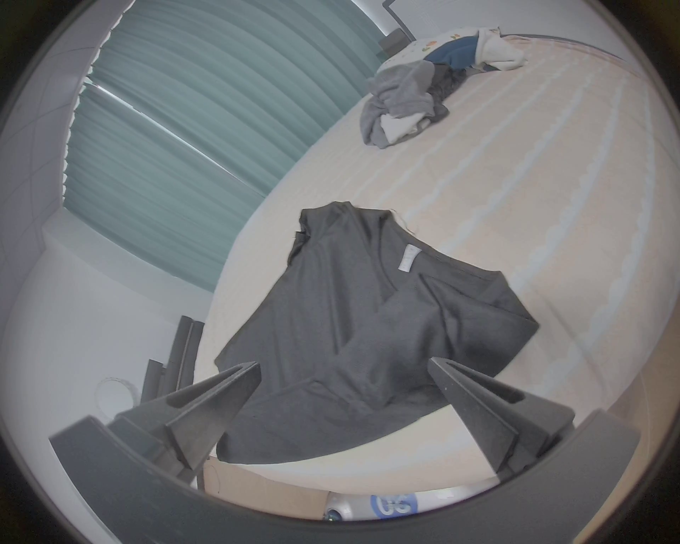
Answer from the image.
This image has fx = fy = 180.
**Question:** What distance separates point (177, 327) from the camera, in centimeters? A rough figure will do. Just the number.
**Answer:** 180

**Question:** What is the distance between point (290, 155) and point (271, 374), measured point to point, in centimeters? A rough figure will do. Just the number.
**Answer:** 159

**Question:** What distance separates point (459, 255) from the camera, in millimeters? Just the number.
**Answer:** 168

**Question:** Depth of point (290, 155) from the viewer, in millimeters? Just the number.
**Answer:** 1349

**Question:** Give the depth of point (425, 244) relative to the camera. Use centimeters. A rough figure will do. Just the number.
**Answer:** 20

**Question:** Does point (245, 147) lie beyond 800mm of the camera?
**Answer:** yes

